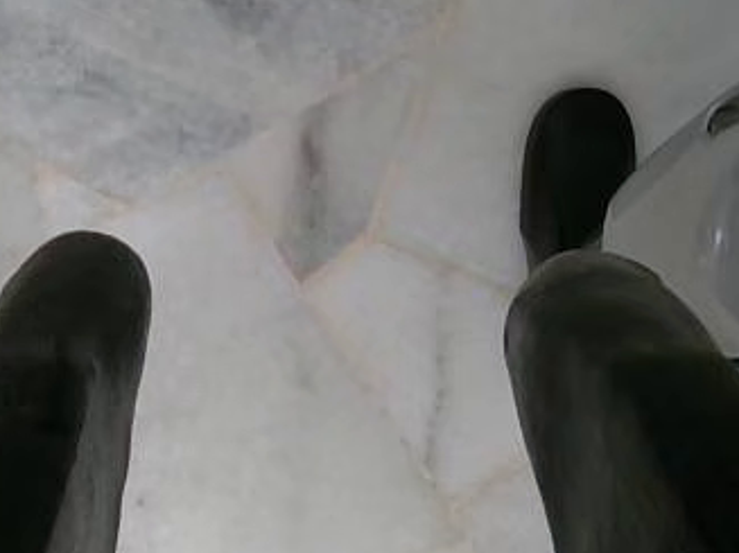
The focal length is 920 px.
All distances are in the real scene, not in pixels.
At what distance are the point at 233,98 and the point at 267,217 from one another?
0.086 m

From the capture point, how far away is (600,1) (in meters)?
0.615

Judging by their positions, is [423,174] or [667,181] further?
[423,174]

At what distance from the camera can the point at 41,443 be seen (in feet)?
0.210

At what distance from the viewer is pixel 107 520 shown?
8.1cm

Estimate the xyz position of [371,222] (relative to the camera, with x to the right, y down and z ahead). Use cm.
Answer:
(0.0, -3.8, 64.6)

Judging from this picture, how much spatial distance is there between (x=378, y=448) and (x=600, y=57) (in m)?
0.311

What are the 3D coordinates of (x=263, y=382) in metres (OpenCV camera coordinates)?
(-0.079, 0.077, 0.671)

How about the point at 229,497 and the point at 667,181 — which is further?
the point at 229,497

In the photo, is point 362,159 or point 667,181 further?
point 362,159

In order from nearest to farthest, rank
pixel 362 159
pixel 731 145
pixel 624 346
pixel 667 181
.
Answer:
pixel 624 346, pixel 731 145, pixel 667 181, pixel 362 159

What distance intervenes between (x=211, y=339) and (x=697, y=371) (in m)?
0.605

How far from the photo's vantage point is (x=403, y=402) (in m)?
0.673

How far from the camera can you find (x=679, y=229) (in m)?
0.356

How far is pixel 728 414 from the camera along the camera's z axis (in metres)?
0.073

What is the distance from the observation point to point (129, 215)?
643 mm

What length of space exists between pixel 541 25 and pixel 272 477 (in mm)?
372

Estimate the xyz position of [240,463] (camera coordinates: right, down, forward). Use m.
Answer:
(-0.097, 0.140, 0.685)

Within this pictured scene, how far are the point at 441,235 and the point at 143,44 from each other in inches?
9.65

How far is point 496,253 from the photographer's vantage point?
0.649 m

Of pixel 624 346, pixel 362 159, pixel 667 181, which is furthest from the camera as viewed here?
pixel 362 159

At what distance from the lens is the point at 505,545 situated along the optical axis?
69.5cm

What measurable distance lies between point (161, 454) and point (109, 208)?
0.190m
